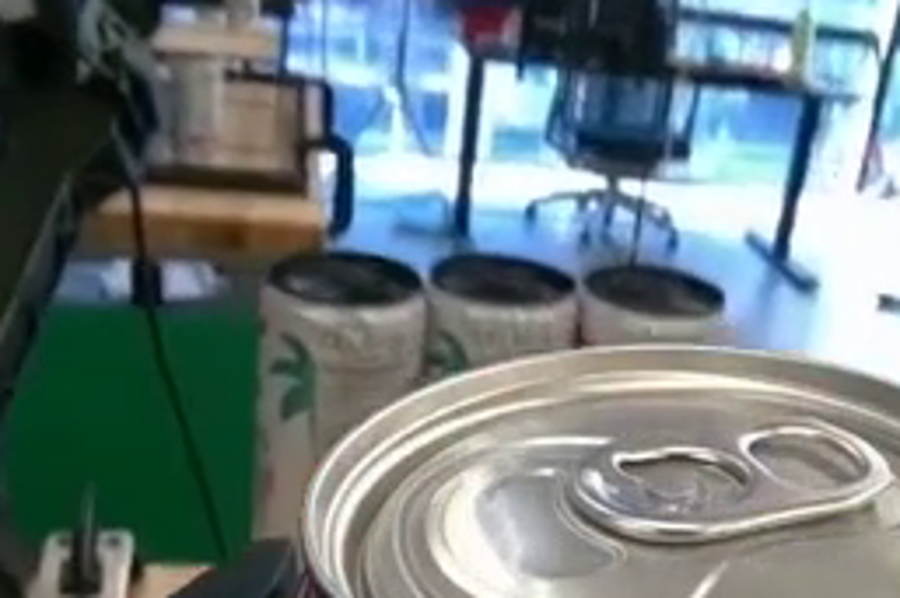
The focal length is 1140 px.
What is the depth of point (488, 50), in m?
3.868
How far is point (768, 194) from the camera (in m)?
4.445
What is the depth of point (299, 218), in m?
1.509
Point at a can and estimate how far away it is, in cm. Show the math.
Position in the image: (499, 299)
Opposite edges: (430, 321), (574, 288)
Apparent size = √((574 - 430)² + (321 - 288)²) = 148 px
Actual size ≈ 5.4 cm
Depth = focal length · actual size / apparent size = 1140 · 5.4 / 148 = 41.6 cm
